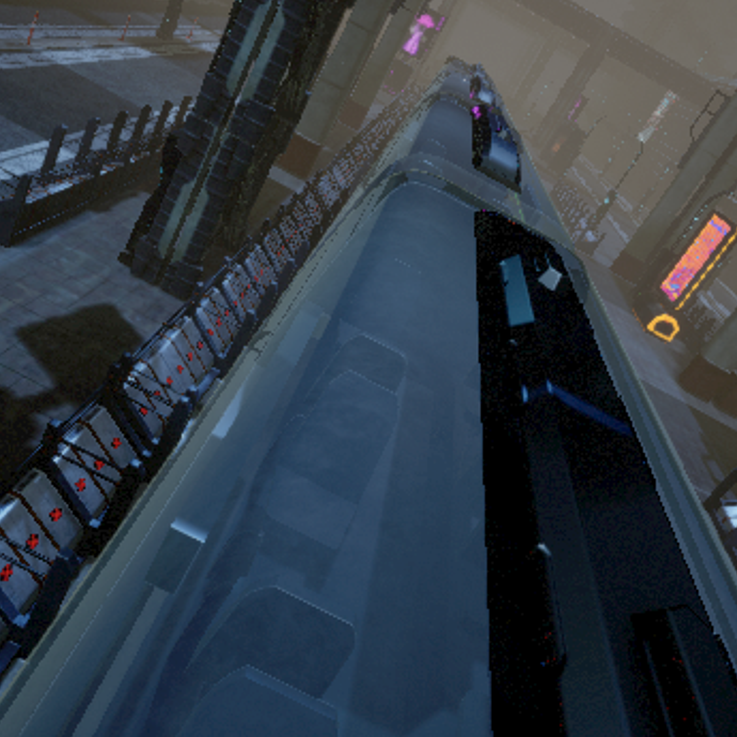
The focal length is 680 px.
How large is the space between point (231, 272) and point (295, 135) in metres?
9.40

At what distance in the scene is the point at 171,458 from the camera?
8.80 m

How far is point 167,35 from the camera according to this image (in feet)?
85.9

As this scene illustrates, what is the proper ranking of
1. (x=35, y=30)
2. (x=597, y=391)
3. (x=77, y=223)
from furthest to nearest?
(x=35, y=30) → (x=77, y=223) → (x=597, y=391)

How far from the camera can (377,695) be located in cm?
379

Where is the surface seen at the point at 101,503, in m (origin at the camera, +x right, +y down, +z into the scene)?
(-2.77, 1.34, 7.40)

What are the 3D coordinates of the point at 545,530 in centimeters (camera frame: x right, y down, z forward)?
(48, 43, 191)

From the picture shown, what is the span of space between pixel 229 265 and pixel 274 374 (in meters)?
8.21

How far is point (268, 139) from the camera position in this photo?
1283 cm

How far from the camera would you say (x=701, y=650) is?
1.54 metres

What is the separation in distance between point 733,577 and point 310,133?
15237 mm

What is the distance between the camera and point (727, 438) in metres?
19.8

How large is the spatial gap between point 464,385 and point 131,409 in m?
4.21

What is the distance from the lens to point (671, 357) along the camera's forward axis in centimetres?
2411

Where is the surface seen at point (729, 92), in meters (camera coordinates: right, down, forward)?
(31.14, -23.89, 55.76)

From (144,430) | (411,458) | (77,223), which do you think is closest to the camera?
(411,458)

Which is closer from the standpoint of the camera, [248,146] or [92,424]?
[92,424]

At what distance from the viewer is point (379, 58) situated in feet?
91.6

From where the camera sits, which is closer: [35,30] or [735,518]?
[735,518]

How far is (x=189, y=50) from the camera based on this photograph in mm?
27186

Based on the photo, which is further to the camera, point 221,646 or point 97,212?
point 97,212

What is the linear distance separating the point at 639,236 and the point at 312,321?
97.5 ft

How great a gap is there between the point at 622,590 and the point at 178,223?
10.5 meters
